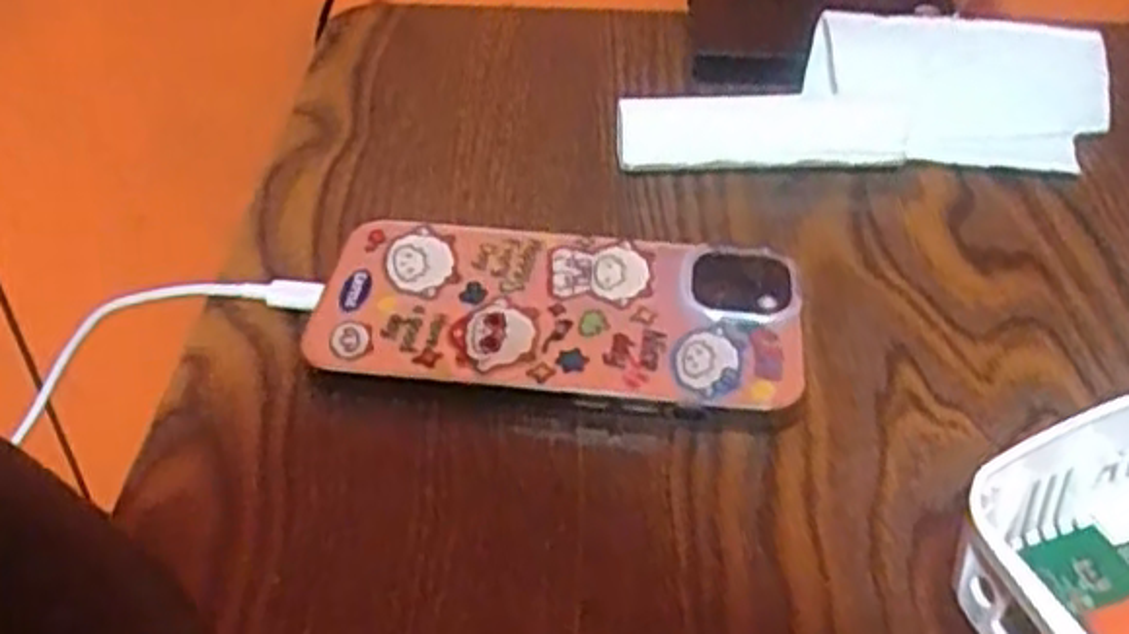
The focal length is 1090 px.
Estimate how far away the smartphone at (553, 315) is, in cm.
32.4
